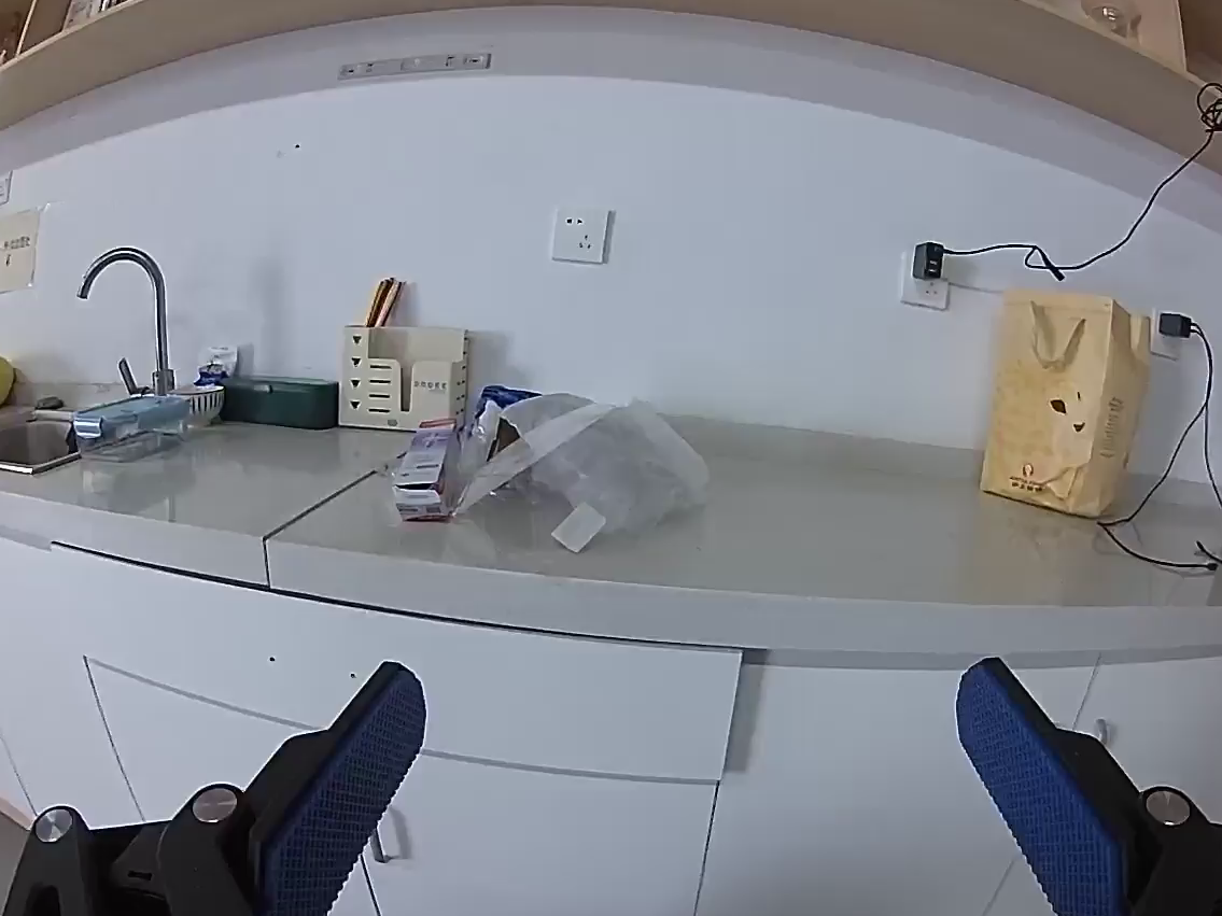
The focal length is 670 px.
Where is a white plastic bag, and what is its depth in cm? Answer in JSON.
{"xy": [623, 470], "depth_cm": 69.7}
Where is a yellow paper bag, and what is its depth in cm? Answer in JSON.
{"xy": [1071, 354], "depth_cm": 90.9}
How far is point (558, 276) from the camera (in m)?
1.06
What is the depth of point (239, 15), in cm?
78.8
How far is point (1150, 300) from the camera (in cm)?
110.3
